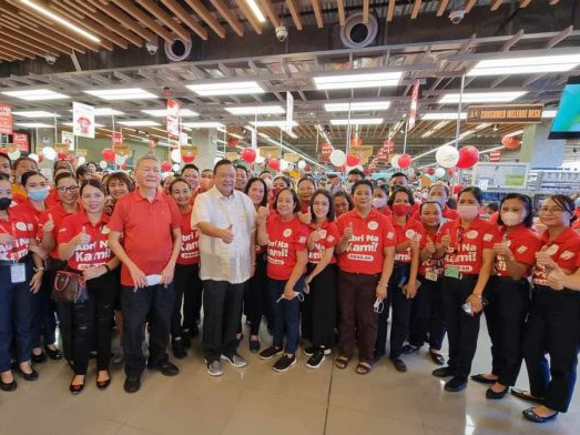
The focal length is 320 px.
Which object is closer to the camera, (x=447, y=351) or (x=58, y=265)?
(x=58, y=265)

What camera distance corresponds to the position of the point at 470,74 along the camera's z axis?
19.4ft

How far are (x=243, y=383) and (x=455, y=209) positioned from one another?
3176mm

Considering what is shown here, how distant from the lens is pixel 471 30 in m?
4.49

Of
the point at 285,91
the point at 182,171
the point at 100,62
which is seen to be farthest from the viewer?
the point at 285,91

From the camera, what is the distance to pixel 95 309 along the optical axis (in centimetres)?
232

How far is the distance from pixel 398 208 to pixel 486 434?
1808 millimetres

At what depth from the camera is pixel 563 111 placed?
3.64m

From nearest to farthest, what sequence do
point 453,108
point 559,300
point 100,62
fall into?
point 559,300 → point 100,62 → point 453,108

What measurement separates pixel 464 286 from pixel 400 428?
1.14 m

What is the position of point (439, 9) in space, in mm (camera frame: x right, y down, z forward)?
(1786, -2522, 4108)

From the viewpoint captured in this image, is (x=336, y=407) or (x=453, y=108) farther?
(x=453, y=108)

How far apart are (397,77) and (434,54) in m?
0.66

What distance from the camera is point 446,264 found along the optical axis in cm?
278

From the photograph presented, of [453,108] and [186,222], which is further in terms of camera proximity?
[453,108]

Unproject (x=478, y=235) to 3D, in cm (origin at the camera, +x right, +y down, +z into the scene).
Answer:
(143, 14, 263)

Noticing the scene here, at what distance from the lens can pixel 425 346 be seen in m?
3.44

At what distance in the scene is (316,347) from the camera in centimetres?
303

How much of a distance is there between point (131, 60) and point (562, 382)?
6487 millimetres

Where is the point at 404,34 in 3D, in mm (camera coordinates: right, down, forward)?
(1526, -2487, 4568)

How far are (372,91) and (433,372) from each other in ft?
21.6

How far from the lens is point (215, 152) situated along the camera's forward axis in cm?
1268

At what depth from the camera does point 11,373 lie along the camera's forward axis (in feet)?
7.63
